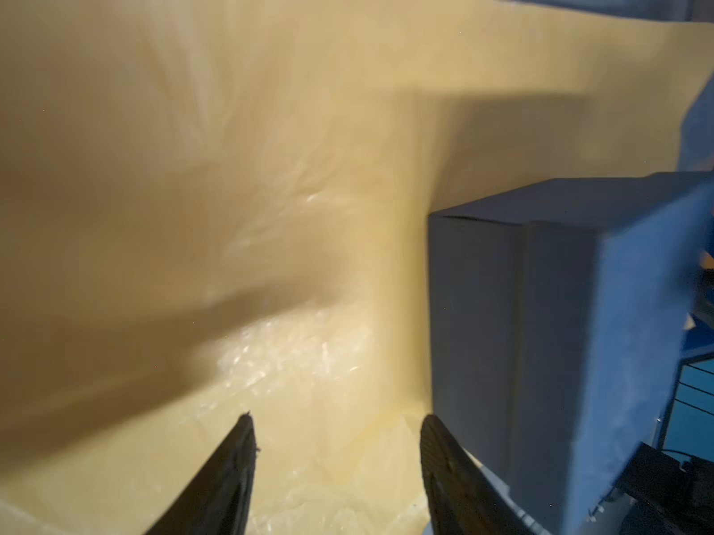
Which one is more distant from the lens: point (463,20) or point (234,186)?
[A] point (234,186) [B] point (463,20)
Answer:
B
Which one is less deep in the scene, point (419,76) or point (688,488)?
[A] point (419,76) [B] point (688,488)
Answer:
A
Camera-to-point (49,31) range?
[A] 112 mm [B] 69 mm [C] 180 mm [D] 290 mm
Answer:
B
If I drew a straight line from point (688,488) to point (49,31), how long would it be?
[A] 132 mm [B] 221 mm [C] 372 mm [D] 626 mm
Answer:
D
